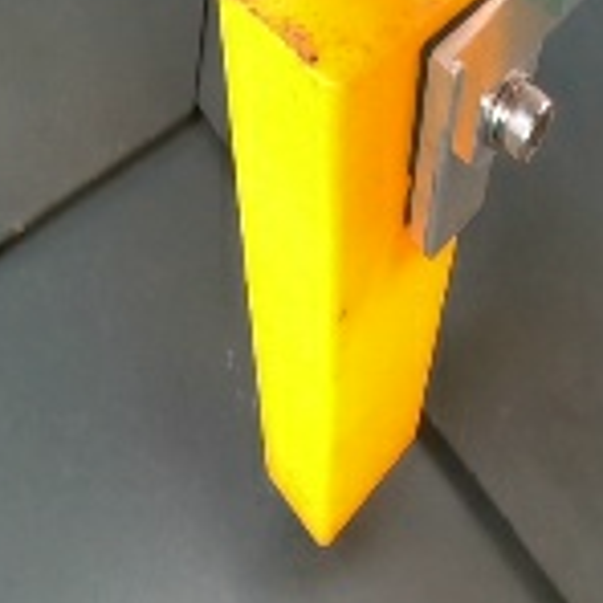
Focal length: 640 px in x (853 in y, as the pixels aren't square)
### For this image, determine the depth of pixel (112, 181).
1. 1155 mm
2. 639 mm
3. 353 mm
3. 353 mm

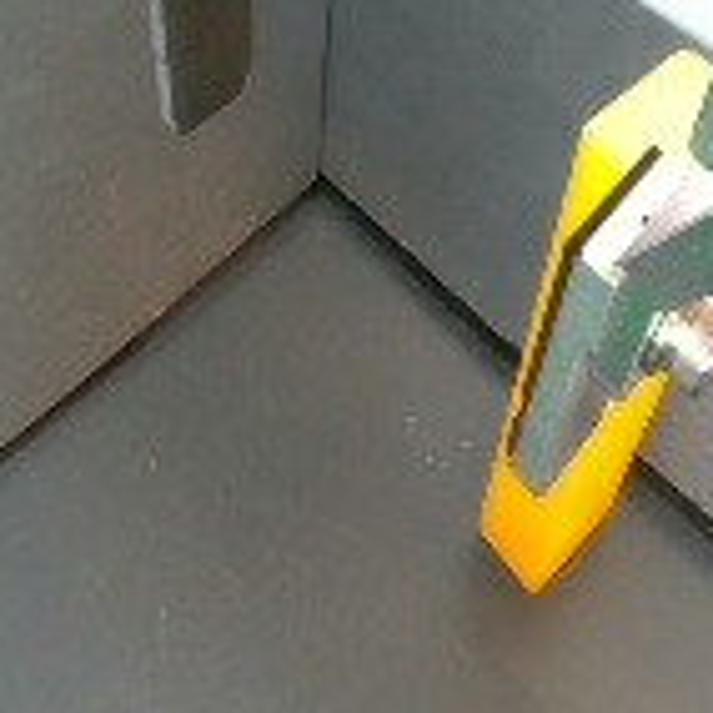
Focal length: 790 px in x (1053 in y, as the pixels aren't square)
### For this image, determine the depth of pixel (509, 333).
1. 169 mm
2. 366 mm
2. 366 mm

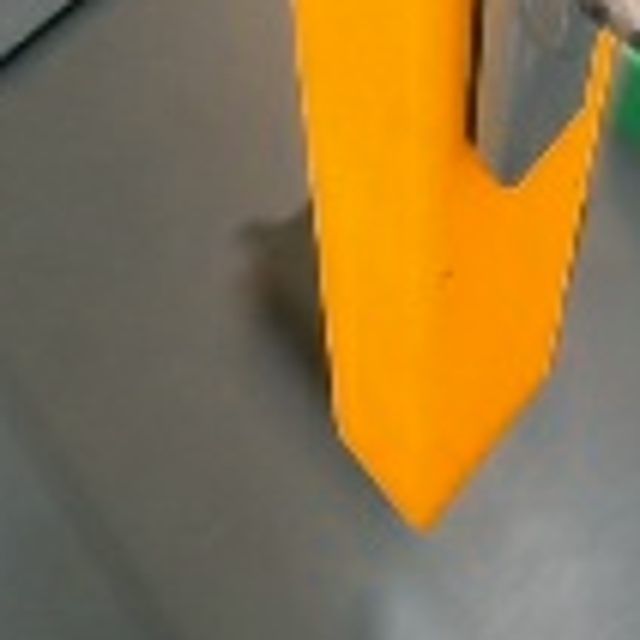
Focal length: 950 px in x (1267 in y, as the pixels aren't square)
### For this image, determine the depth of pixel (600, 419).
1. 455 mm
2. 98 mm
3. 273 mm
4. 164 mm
1. 455 mm

